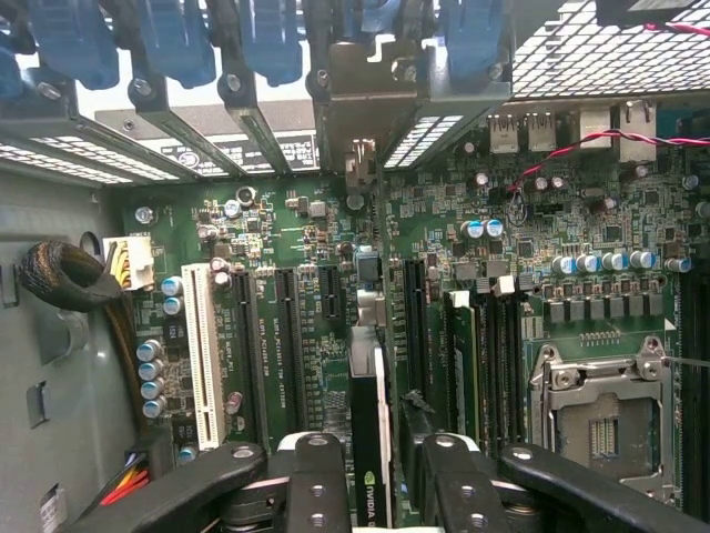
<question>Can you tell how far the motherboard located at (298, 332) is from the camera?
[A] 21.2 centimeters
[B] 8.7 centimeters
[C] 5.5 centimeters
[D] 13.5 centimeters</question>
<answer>[A]</answer>
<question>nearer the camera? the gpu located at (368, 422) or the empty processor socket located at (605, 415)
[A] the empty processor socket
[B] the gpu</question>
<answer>[B]</answer>
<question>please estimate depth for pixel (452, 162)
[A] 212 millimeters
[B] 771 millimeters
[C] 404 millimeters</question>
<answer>[A]</answer>
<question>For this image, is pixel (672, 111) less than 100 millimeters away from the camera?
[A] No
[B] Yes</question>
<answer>[A]</answer>
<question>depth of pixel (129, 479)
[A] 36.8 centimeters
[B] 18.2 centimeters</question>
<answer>[B]</answer>
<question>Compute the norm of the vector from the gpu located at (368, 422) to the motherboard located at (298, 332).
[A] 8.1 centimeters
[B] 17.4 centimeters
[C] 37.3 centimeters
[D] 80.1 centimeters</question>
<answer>[A]</answer>
